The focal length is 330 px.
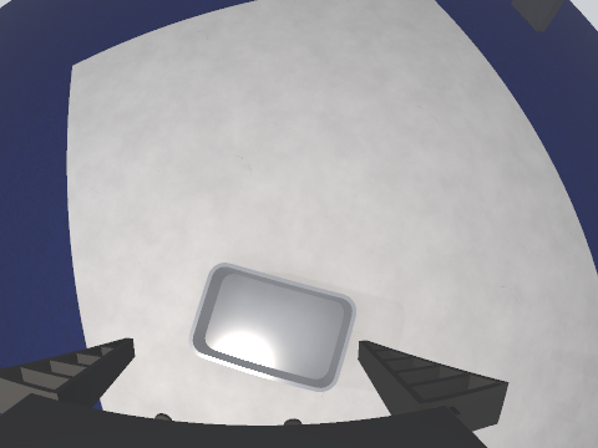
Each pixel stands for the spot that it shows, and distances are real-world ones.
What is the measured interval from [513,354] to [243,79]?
0.69m

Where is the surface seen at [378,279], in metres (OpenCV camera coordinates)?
(0.118, 0.081, 0.468)

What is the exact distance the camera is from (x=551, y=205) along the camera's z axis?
514 mm

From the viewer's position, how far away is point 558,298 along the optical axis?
0.46m

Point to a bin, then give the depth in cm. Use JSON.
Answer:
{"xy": [273, 327], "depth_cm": 44.1}

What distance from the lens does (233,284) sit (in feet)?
1.50

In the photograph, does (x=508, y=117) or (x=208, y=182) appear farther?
(x=508, y=117)

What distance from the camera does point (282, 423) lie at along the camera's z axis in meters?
0.40

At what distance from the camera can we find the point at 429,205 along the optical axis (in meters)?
0.51

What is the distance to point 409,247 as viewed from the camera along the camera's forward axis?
48.4 centimetres

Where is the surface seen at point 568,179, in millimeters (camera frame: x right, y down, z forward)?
(1767, -281, 1609)

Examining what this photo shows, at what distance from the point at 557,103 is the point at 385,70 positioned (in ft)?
7.32

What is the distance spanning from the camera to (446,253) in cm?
48.2

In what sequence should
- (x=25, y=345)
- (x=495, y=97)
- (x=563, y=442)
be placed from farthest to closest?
(x=25, y=345) → (x=495, y=97) → (x=563, y=442)

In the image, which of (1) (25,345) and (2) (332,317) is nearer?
(2) (332,317)

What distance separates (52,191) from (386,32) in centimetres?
185.3

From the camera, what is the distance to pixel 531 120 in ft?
5.67

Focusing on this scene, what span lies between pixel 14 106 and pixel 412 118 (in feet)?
8.99
